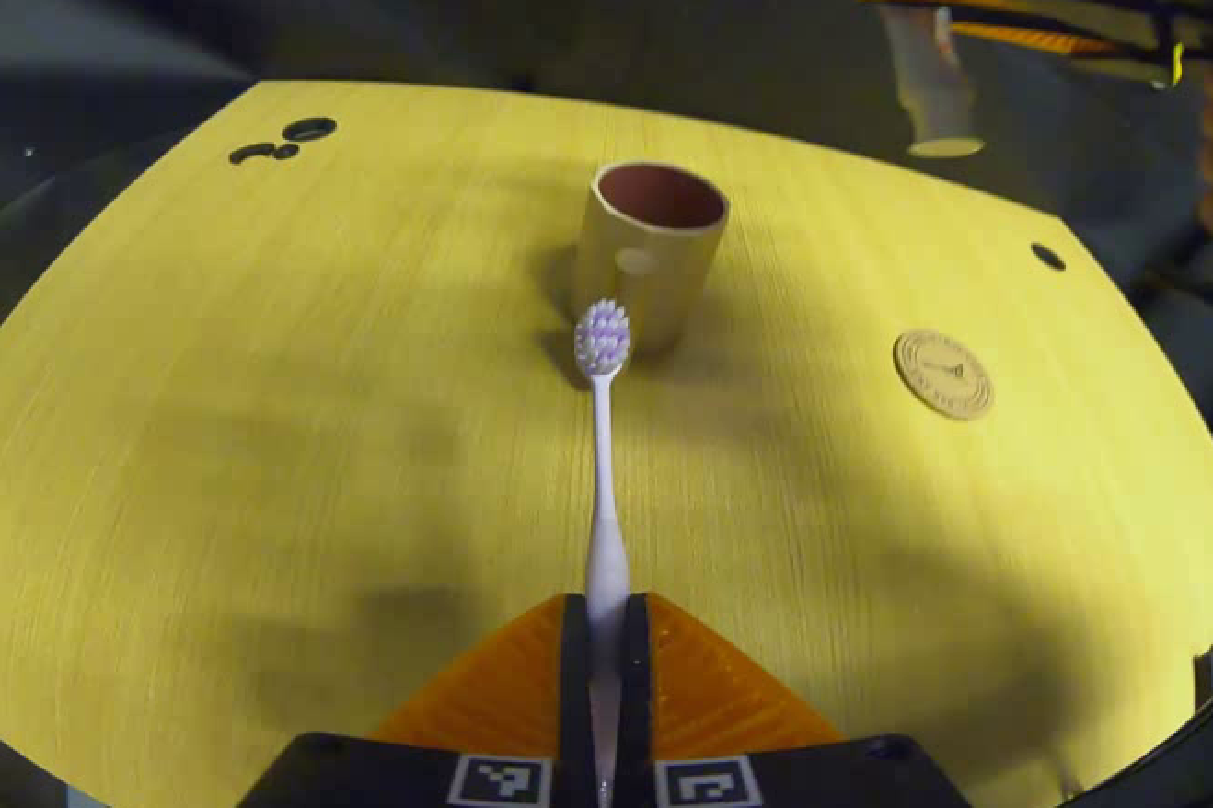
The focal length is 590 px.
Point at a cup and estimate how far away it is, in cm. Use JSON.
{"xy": [659, 210], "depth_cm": 35.3}
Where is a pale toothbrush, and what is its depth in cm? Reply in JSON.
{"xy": [602, 335], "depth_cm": 17.3}
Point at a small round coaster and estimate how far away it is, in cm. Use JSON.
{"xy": [937, 367], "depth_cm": 39.7}
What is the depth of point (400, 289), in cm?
35.5
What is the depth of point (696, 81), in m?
0.544
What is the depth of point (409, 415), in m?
0.292
